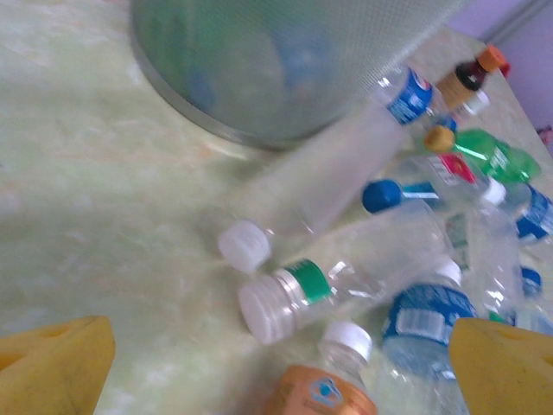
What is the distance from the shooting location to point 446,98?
43.6 cm

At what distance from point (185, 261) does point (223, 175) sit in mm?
77

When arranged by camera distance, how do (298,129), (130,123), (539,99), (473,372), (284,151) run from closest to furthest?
(473,372) < (130,123) < (298,129) < (284,151) < (539,99)

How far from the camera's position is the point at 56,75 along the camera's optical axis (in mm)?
239

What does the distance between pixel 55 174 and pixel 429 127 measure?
1.231ft

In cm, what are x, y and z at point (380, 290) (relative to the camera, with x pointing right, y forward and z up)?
(7.0, 22.6, -5.5)

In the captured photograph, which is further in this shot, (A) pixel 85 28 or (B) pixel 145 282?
(A) pixel 85 28

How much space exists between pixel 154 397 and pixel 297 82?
0.211 m

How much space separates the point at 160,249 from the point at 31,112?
4.84 inches

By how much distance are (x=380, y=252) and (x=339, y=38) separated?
14.0 centimetres

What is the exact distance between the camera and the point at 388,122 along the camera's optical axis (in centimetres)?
30.5

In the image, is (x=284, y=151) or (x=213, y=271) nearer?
(x=213, y=271)

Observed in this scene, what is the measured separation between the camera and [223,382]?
0.676ft

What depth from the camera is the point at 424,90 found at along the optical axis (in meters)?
0.368

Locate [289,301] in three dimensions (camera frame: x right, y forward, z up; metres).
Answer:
(0.008, 0.206, -0.057)

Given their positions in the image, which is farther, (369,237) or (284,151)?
(284,151)

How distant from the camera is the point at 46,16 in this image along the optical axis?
0.837 feet

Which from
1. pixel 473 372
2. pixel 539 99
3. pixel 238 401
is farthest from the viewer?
pixel 539 99

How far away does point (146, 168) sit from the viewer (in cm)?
24.2

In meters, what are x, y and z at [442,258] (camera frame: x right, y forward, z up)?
(0.131, 0.267, -0.041)

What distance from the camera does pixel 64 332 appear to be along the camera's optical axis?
7.7cm

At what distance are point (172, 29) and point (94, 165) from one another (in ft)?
0.345

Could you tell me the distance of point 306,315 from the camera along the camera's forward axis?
211mm
